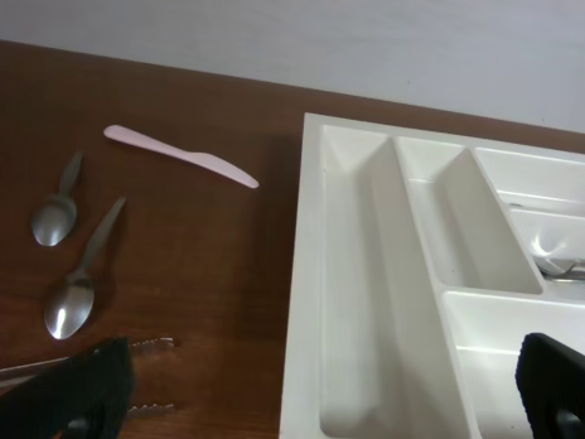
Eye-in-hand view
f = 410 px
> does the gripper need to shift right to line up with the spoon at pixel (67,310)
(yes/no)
no
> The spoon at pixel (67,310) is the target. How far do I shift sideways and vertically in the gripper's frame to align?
0.161 meters to the left / 0.092 meters down
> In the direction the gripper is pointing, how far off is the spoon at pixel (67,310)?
0.127 meters
